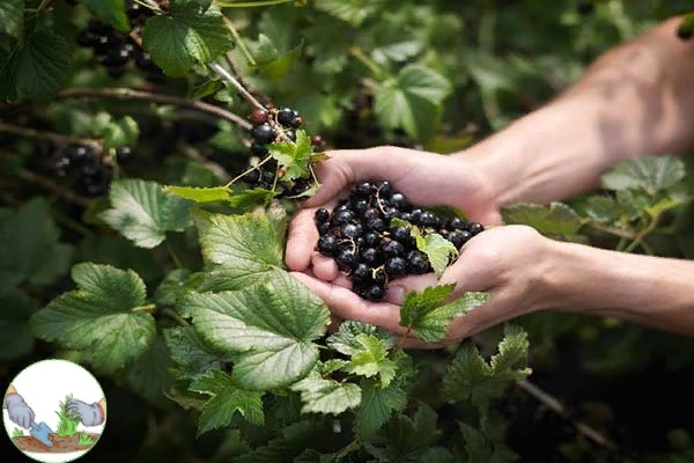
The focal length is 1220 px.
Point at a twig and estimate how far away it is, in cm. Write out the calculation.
Location: (155, 100)
Edges: (60, 93), (250, 123)
Size in the image = √((250 − 60)² + (123 − 93)²) = 192 px
Physical size ≈ 14.2 cm
Depth = focal length × physical size ÷ size in the image = 1220 × 14.2 ÷ 192 = 90.2 cm
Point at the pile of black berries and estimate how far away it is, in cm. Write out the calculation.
Location: (381, 240)
Edges: (318, 240), (482, 230)
Size in the image = √((482 − 318)² + (240 − 230)²) = 164 px
Physical size ≈ 10.6 cm
Depth = focal length × physical size ÷ size in the image = 1220 × 10.6 ÷ 164 = 78.9 cm
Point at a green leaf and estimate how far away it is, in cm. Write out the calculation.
Location: (263, 329)
Edges: (179, 309), (318, 337)
Size in the image = √((318 − 179)² + (337 − 309)²) = 142 px
Physical size ≈ 8.5 cm
Depth = focal length × physical size ÷ size in the image = 1220 × 8.5 ÷ 142 = 73.0 cm
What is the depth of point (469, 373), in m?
0.80
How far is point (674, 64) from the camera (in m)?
1.09
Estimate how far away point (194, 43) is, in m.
0.77
